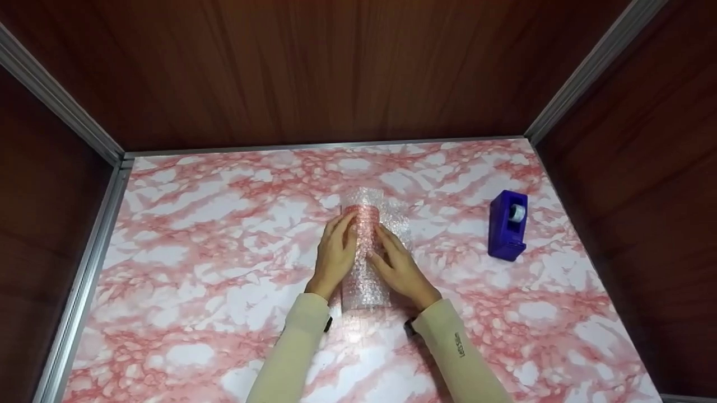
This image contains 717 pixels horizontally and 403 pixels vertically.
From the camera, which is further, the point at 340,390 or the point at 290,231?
the point at 290,231

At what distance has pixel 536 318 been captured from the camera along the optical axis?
63.0 cm

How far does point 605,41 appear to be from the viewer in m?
0.648

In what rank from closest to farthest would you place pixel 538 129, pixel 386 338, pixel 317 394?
pixel 317 394 → pixel 386 338 → pixel 538 129

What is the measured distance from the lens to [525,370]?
581mm

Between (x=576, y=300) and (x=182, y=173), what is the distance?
98.1 cm

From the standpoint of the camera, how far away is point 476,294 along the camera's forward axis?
0.647 meters

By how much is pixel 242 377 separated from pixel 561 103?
995 mm

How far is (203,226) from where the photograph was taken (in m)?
0.687

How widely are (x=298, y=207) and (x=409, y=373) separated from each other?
42.9 centimetres

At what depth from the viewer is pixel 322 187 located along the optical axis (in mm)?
756

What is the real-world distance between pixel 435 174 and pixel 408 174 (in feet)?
0.250

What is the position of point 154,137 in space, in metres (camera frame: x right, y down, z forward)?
(-0.523, -0.177, 0.779)

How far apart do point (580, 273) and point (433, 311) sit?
424 mm

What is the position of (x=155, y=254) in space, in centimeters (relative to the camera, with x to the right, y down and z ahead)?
(-43.4, 11.1, 64.9)

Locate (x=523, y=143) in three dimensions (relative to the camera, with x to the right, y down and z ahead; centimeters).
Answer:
(50.5, -18.0, 87.3)

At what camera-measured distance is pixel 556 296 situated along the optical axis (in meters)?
0.655

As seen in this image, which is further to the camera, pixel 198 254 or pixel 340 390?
pixel 198 254

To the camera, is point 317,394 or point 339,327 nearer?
point 317,394

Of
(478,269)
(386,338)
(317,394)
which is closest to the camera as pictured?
(317,394)

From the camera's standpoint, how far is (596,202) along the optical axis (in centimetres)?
74.9

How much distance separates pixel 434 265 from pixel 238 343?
0.442 m

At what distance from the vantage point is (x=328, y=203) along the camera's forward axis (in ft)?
2.404
